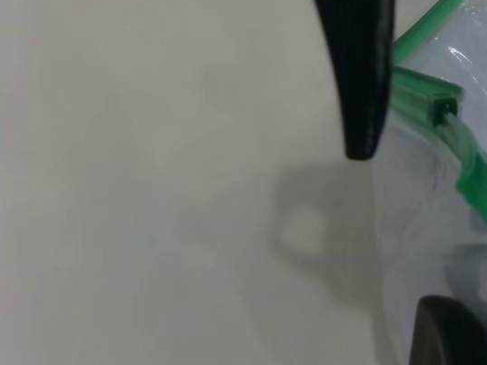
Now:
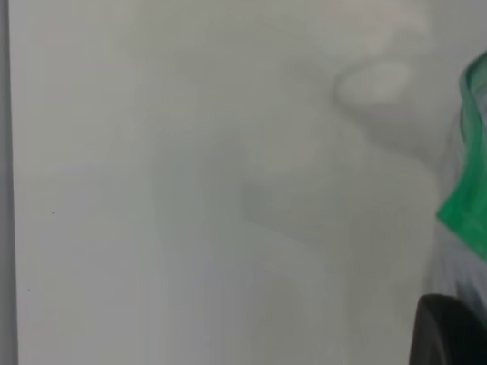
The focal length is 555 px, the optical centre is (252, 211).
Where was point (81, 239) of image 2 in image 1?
out of view
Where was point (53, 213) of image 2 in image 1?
out of view
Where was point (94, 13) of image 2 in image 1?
out of view
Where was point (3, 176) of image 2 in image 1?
out of view
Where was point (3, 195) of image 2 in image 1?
out of view
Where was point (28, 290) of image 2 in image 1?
out of view
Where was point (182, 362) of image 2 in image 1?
out of view
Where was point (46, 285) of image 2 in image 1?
out of view
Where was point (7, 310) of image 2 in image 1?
out of view
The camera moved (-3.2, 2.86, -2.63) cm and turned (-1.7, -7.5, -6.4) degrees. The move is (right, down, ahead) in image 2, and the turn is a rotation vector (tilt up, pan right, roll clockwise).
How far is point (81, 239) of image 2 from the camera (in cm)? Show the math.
Match in image 1: out of view, so can't triangulate
Depth by eye ≈ 36.2 cm
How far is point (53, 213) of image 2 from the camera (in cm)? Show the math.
Match in image 1: out of view, so can't triangulate
Depth by eye ≈ 37.4 cm
